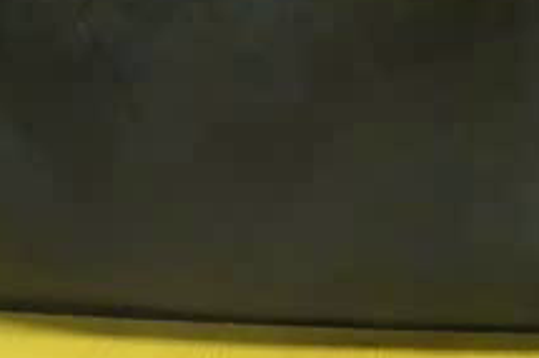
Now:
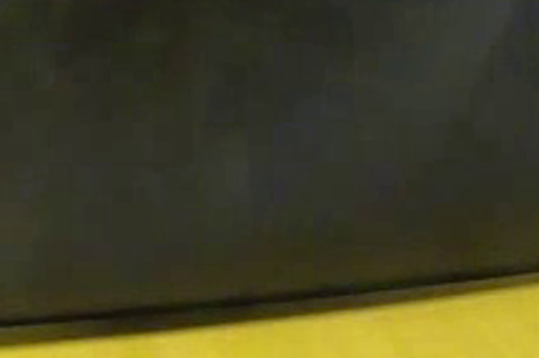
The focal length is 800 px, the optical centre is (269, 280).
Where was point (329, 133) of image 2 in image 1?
out of view
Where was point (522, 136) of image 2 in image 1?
out of view
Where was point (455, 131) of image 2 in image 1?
out of view
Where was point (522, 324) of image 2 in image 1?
out of view
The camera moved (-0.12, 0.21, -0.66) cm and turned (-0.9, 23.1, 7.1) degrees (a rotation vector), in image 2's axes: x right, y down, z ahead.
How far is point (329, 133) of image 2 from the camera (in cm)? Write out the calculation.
Match in image 1: out of view, so can't triangulate
Depth ≈ 57.8 cm
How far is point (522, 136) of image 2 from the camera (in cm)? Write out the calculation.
Match in image 1: out of view, so can't triangulate
Depth ≈ 63.4 cm
